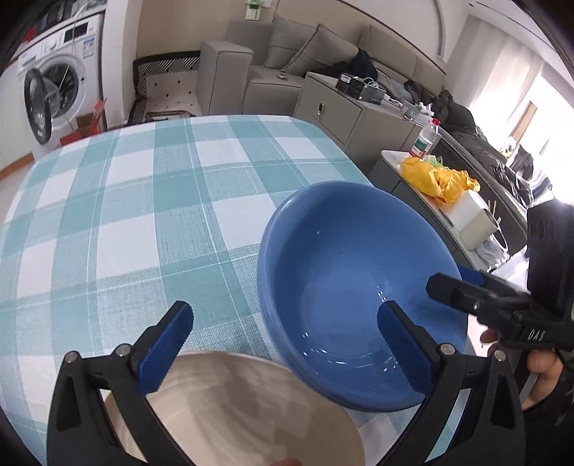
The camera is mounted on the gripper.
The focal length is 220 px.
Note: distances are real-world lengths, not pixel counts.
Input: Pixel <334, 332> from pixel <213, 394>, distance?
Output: About 10.9 cm.
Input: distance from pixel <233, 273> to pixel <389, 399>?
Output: About 17.5 cm.
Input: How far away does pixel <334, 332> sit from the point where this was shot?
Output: About 15.9 cm.
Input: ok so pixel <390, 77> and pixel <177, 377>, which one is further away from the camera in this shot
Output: Pixel <390, 77>.
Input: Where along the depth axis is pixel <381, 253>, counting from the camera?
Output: About 19.0 cm.
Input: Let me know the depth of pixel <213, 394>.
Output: About 13.3 cm.
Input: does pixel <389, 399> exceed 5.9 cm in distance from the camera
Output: Yes.
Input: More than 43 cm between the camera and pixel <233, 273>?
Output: No.
